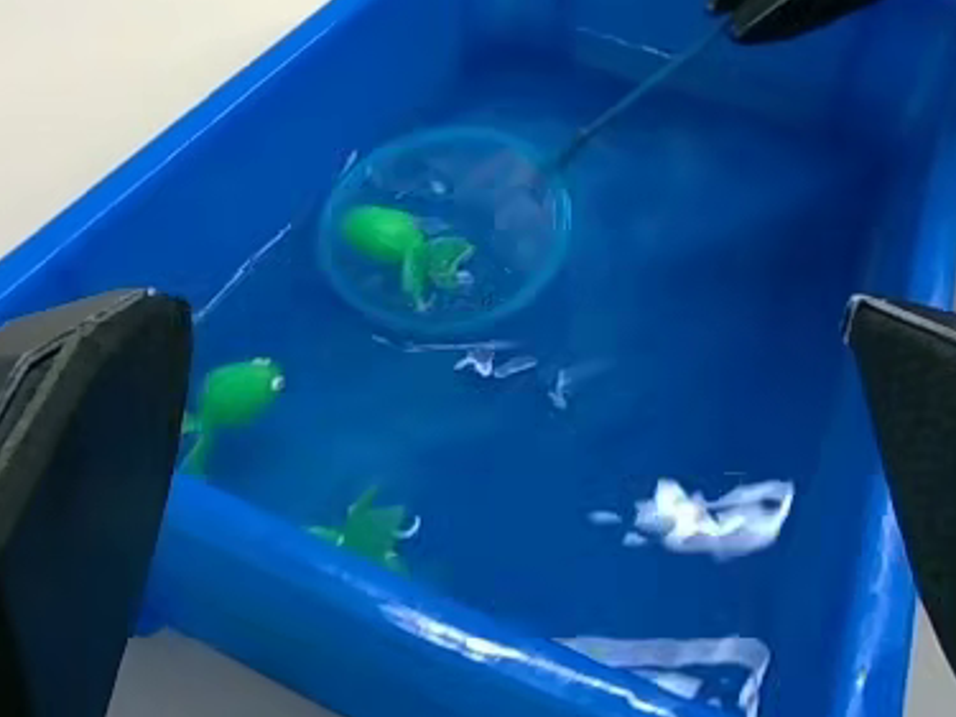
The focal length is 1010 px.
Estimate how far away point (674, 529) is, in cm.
24.1
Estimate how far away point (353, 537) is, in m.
0.241
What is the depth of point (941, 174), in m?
0.253
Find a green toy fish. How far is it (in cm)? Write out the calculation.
Location: (383, 233)
Edges: (371, 204), (454, 287)
Span in pixels = sqrt((454 - 371)^2 + (287 - 204)^2) = 117 px
True span ≈ 3.6 cm
Distance from the camera = focal length * true span / span in pixels = 1010 * 3.6 / 117 = 31.1 cm
